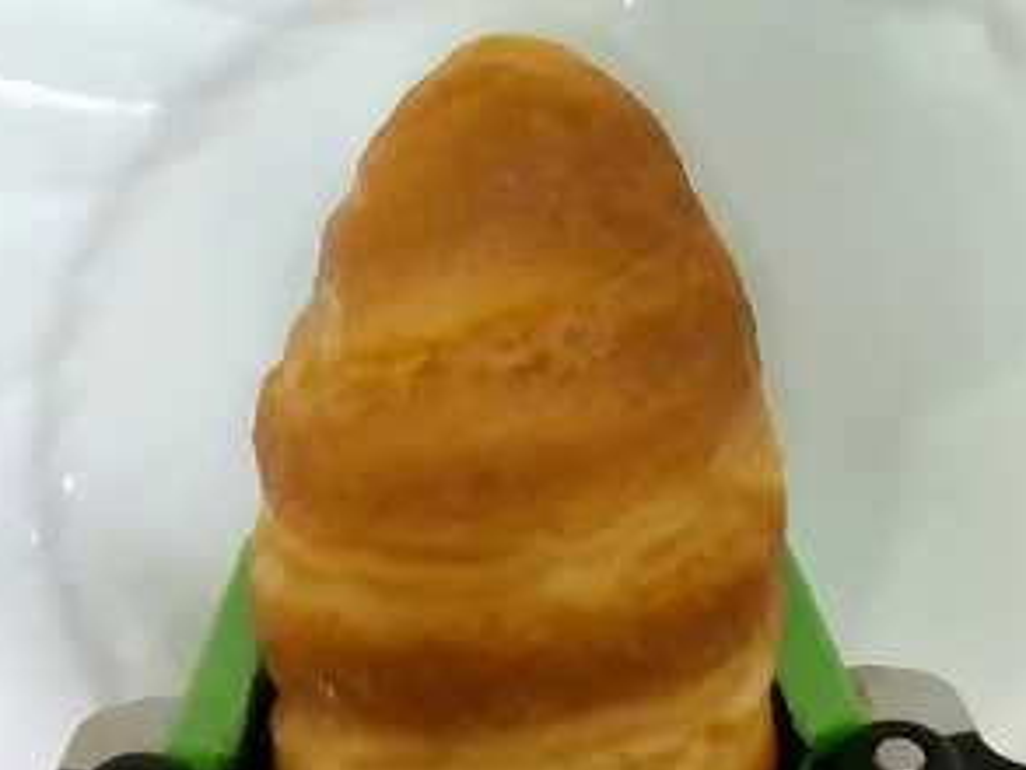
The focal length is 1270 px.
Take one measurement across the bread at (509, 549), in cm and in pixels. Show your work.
Real size: about 4.9 cm
Edge pixels: (253, 549), (786, 549)
Size in pixels = 786 - 253 = 533 px
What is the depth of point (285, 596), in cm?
11.2
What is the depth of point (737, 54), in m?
0.127
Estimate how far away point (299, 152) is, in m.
0.134
